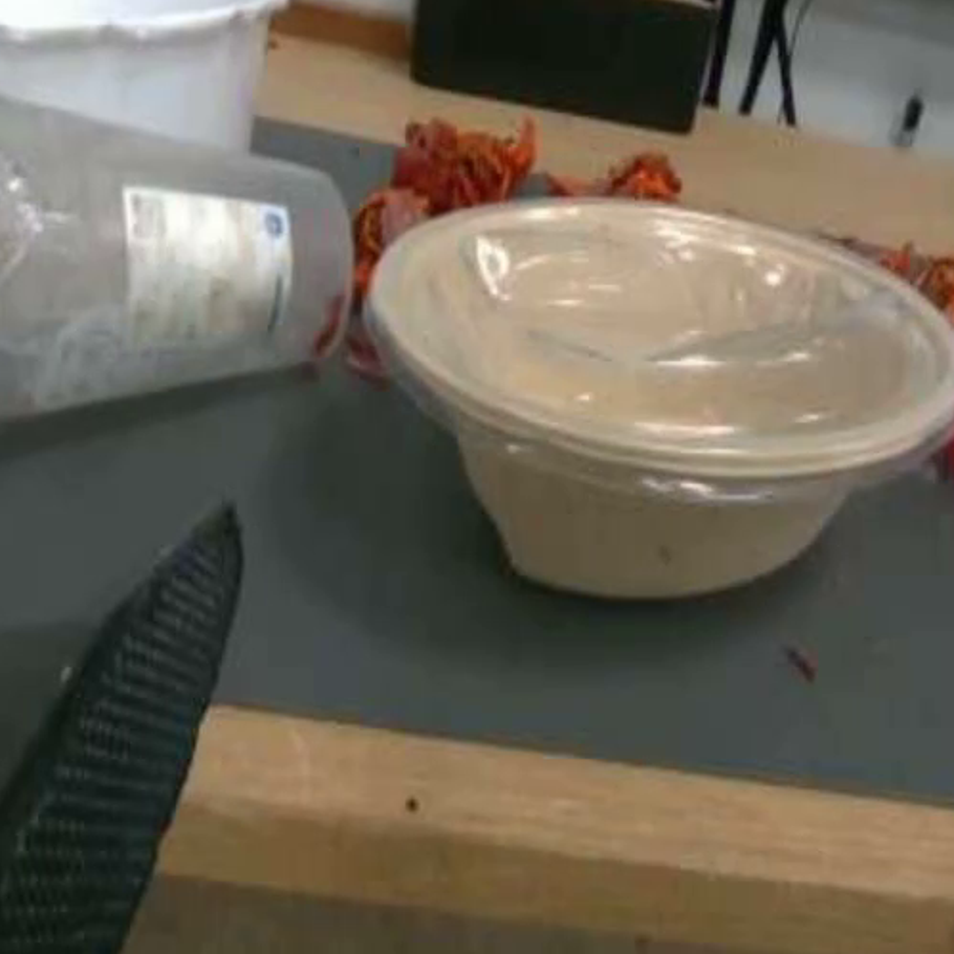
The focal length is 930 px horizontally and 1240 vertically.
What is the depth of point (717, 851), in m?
0.246
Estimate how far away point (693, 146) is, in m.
0.733
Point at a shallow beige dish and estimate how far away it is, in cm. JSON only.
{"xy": [668, 385], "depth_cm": 25.9}
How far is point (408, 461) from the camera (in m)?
0.345
